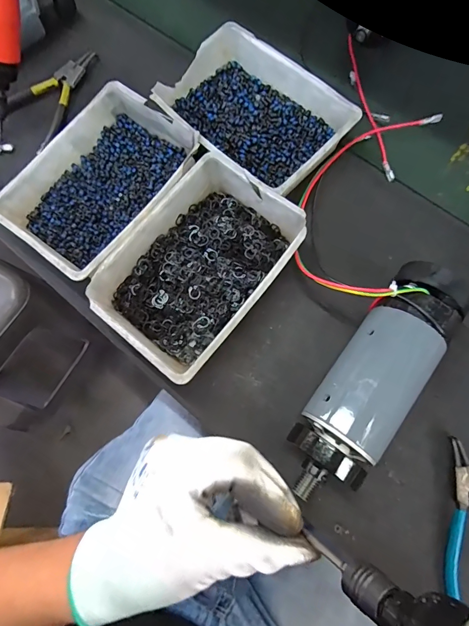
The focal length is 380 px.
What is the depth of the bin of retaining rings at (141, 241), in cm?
38.5
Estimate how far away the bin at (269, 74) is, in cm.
43.4
